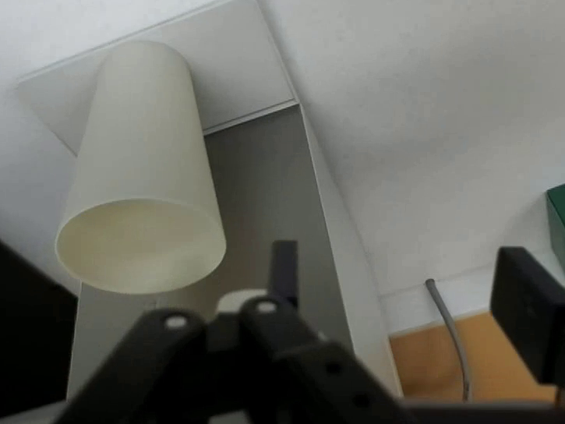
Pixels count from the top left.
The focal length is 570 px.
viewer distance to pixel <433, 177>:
553 millimetres
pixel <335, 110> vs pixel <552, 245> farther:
pixel <552, 245>
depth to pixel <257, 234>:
376 millimetres
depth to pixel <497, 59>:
454 millimetres
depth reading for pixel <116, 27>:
396 millimetres
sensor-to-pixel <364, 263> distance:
582 millimetres
